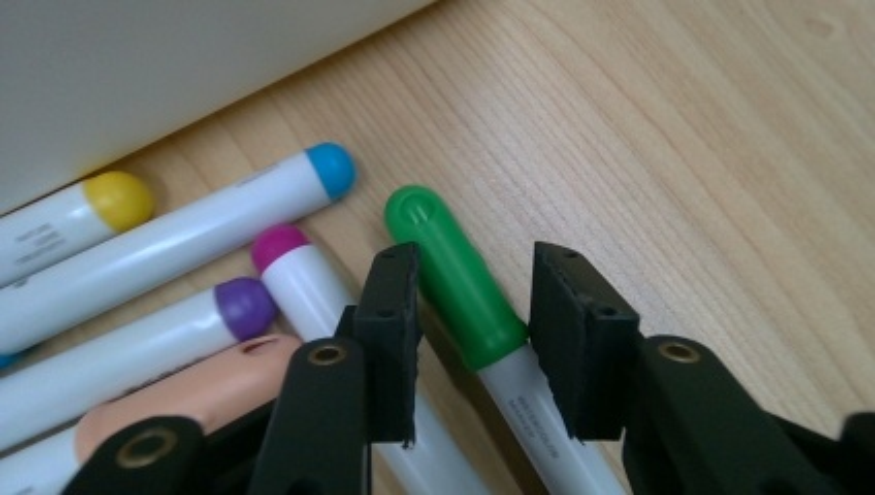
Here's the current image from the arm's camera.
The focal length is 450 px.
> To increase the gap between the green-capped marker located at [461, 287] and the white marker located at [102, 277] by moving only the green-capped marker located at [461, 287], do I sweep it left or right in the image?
Right
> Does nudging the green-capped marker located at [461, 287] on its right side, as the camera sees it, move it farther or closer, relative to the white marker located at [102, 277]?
Closer
